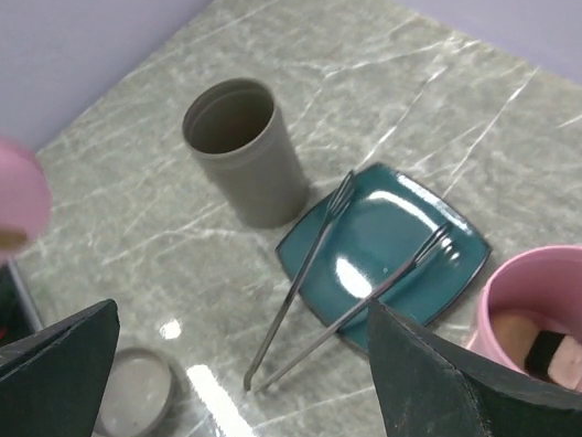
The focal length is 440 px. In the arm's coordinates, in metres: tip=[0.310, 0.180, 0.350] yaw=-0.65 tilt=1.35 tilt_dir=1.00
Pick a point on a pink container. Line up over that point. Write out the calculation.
Pink container: pixel (549, 284)
Spot straight below the gripper: (358, 416)
Gap right in the image ≈ 0.169 m
Gap up in the image ≈ 0.085 m
Image right, in the arm's axes = (cos(yaw), sin(yaw)) = (cos(-0.65), sin(-0.65)) = (0.796, -0.605)
Image up, in the arm's axes = (-sin(yaw), cos(yaw)) = (0.605, 0.796)
Move = gap right × image right + gap up × image up = 0.169 × (0.796, -0.605) + 0.085 × (0.605, 0.796) = (0.186, -0.035) m
Goal = tip + move = (0.310, 0.180) + (0.186, -0.035) = (0.496, 0.145) m
Length of the move = √(0.186² + (-0.035)²) = 0.189 m
Lined up before moving (within 0.02 m)? 0.189 ≥ 0.02, so no
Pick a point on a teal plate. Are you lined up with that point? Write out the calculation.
Teal plate: pixel (392, 214)
Spot straight below the gripper: (358, 416)
Gap right in the image ≈ 0.060 m
Gap up in the image ≈ 0.213 m
Image right, in the arm's axes = (cos(yaw), sin(yaw)) = (cos(-0.65), sin(-0.65)) = (0.796, -0.605)
Image up, in the arm's axes = (-sin(yaw), cos(yaw)) = (0.605, 0.796)
Move = gap right × image right + gap up × image up = 0.060 × (0.796, -0.605) + 0.213 × (0.605, 0.796) = (0.177, 0.133) m
Goal = tip + move = (0.310, 0.180) + (0.177, 0.133) = (0.487, 0.313) m
Length of the move = √(0.177² + 0.133²) = 0.221 m
Lined up (within 0.02 m)? 0.221 ≥ 0.02, so no
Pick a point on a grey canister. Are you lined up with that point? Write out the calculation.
Grey canister: pixel (236, 135)
Spot straight below the gripper: (358, 416)
Gap right in the image ≈ -0.106 m
Gap up in the image ≈ 0.314 m
Image right, in the arm's axes = (cos(yaw), sin(yaw)) = (cos(-0.65), sin(-0.65)) = (0.796, -0.605)
Image up, in the arm's axes = (-sin(yaw), cos(yaw)) = (0.605, 0.796)
Move = gap right × image right + gap up × image up = -0.106 × (0.796, -0.605) + 0.314 × (0.605, 0.796) = (0.106, 0.314) m
Goal = tip + move = (0.310, 0.180) + (0.106, 0.314) = (0.416, 0.494) m
Length of the move = √(0.106² + 0.314²) = 0.331 m
Lined up (within 0.02 m)? 0.331 ≥ 0.02, so no
